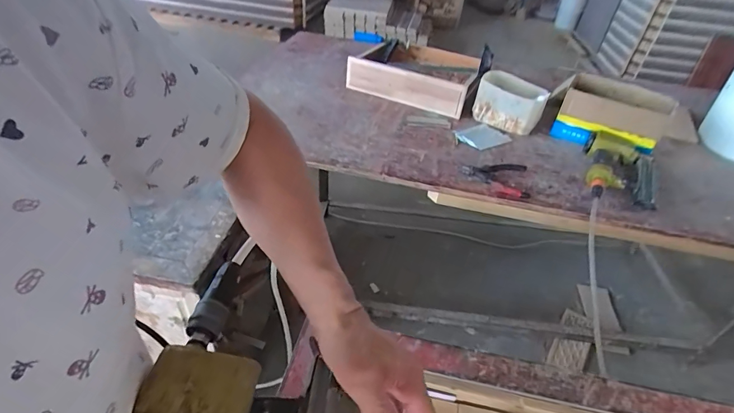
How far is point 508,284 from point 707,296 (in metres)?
0.843

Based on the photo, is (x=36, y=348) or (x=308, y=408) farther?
(x=308, y=408)

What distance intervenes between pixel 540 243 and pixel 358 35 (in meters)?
1.238

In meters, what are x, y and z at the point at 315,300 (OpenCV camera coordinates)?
(-0.044, 0.081, 0.336)

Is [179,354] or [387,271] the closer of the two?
[179,354]

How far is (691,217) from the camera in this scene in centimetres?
86.8

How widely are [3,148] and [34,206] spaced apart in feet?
0.086

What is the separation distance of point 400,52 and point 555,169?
771mm

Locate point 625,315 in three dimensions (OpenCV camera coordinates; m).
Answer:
(1.167, 0.492, 1.773)

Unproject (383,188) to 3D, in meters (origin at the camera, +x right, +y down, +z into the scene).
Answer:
(0.084, -0.090, 2.007)

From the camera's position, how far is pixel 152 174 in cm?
28.6

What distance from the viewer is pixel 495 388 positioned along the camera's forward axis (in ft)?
1.590

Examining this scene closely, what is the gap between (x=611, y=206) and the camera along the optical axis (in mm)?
878

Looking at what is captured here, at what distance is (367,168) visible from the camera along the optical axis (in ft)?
2.973

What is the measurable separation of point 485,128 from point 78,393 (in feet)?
3.507

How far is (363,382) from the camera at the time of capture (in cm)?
28.2

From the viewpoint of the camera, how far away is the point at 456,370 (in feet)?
1.628

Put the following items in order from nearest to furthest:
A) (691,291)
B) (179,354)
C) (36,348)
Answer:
(36,348) < (179,354) < (691,291)

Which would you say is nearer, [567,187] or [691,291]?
[567,187]

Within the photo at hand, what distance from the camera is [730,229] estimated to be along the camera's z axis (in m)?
0.823

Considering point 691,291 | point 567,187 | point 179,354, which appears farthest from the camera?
point 691,291

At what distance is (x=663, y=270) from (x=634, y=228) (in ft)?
3.955

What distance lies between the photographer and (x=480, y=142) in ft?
3.624
